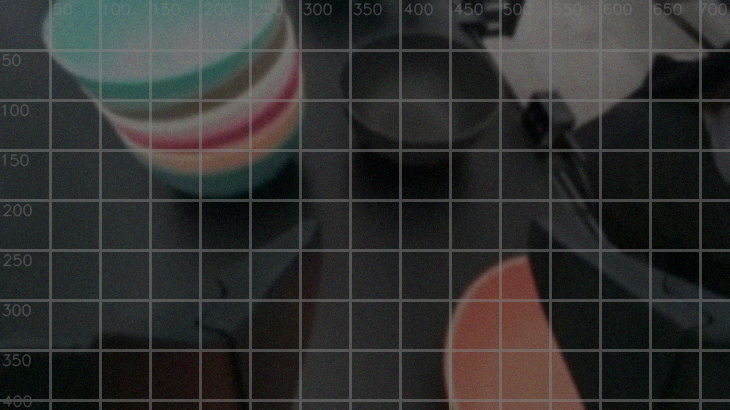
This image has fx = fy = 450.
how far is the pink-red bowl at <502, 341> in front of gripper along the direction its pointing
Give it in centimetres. It's 15.4 centimetres.
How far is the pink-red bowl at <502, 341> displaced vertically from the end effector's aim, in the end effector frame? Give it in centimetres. 16.6 centimetres down.
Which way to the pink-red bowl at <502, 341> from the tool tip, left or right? Right, I think.
